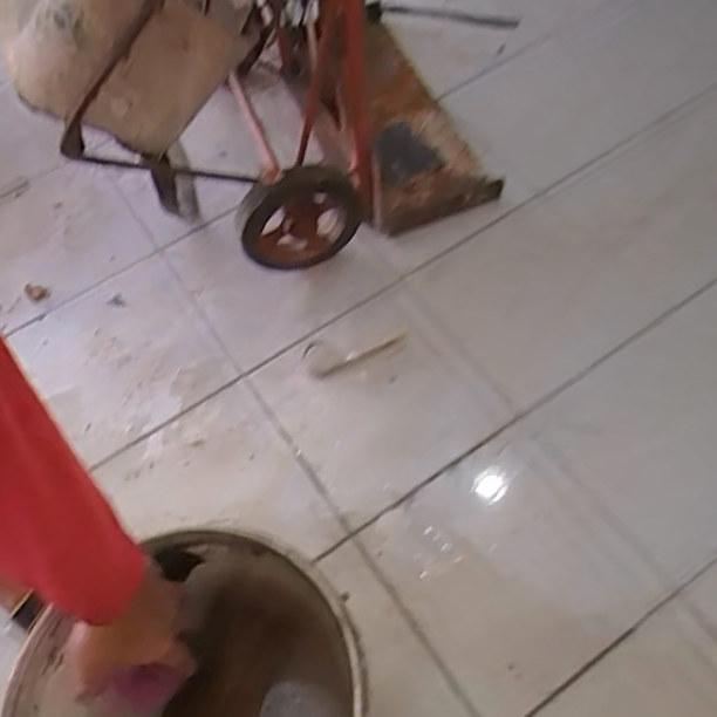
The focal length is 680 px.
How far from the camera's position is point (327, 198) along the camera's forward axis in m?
1.027

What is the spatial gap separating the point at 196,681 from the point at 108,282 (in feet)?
2.254

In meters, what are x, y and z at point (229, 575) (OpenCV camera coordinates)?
(-0.138, 0.231, 0.719)

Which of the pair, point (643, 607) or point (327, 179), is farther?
point (327, 179)

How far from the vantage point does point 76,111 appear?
2.605ft

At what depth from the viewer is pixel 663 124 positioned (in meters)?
1.407

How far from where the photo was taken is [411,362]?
41.42 inches

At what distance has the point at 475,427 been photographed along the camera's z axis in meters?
0.990

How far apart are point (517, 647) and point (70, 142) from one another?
833 mm

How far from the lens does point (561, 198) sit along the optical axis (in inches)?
50.32

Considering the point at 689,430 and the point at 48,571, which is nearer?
the point at 48,571

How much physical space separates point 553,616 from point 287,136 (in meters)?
0.917

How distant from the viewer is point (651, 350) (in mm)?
1116

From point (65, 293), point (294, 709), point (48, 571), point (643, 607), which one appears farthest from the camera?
point (65, 293)

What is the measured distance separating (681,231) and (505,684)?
854 millimetres

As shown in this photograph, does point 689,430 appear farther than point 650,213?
No

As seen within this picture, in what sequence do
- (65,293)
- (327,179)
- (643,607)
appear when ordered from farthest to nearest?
(65,293) > (327,179) > (643,607)

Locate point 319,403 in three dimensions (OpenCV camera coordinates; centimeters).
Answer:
(-5.9, 6.8, 101.7)

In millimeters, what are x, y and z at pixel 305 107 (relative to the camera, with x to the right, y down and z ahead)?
(-92, -436, 1173)

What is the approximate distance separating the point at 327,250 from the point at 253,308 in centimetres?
15.4

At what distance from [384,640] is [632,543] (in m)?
0.365

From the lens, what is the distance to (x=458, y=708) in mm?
819

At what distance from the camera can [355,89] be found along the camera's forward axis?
95.1 cm
